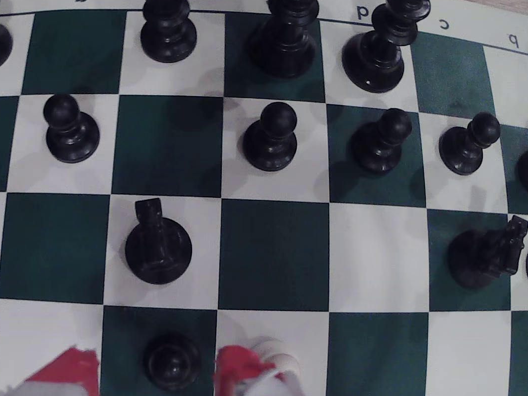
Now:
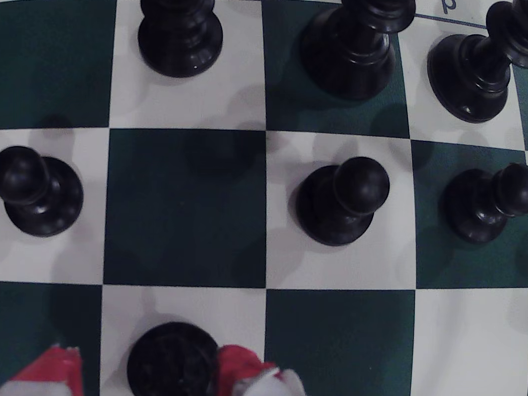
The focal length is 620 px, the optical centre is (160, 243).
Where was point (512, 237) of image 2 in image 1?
[407, 170]
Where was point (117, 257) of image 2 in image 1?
[121, 177]
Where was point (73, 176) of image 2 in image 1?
[94, 124]
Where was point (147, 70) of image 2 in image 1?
[145, 58]
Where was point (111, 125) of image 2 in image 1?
[120, 92]
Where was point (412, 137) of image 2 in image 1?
[327, 102]
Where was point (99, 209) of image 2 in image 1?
[110, 147]
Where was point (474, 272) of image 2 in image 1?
[376, 194]
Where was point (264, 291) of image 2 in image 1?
[220, 199]
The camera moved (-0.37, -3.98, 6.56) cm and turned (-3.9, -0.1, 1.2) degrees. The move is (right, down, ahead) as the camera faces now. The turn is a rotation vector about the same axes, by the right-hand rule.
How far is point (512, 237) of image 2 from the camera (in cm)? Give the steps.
Same point in image 1: (407, 170)
Lens distortion: too large to triangulate
Estimated depth ≈ 13.5 cm
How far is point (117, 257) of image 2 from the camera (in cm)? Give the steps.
Same point in image 1: (121, 177)
Lens distortion: small
Without the rotation = (121, 177) rotated by (3.9, 0.1, -1.2) degrees = (120, 135)
Shift in y = 135 - 257 = -122 px
Pixels from centre = 135 - 243 = -108 px
Depth = (focal length · move down - pixels from centre · move ahead) / shift = (620 · (-3.98) - (-108) · 6.56) / (-122) = (-2467.6 - (-708.48)) / (-122) = -1759.12 / (-122) = 14.4 cm
